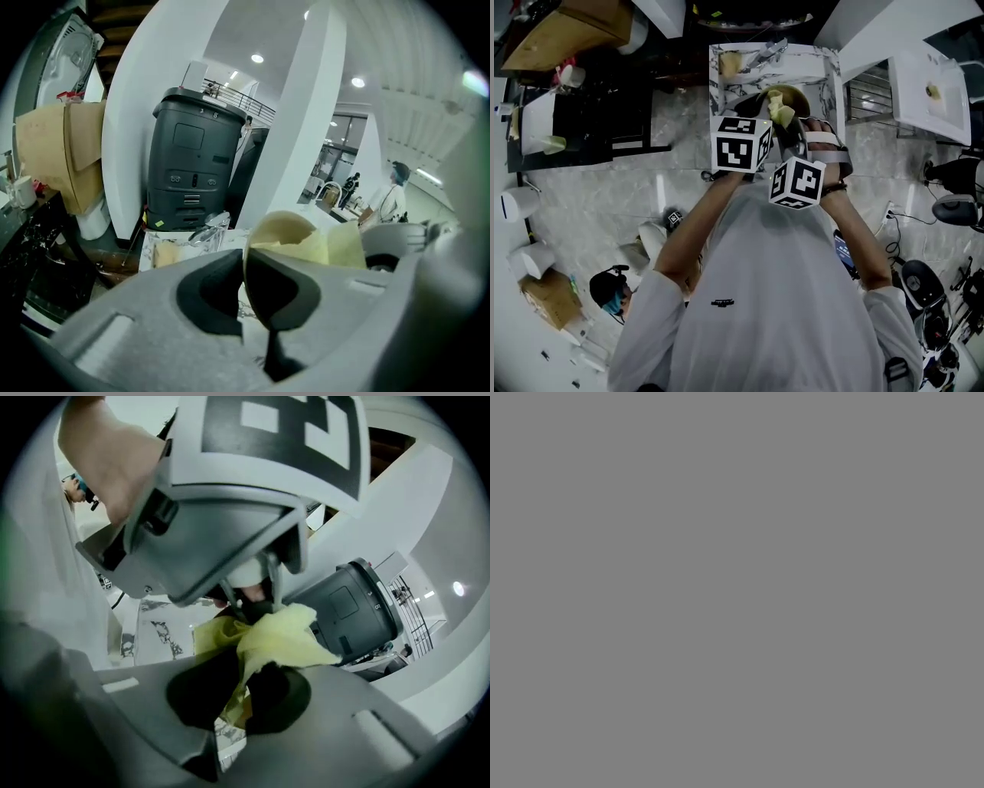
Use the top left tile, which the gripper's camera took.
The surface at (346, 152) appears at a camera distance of 420.3 centimetres.
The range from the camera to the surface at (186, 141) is 55.8 centimetres.
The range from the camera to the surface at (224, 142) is 67.5 centimetres.
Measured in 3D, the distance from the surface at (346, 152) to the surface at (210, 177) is 637.9 centimetres.
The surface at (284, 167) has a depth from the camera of 51.2 centimetres.
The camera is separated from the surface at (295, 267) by 6.4 centimetres.
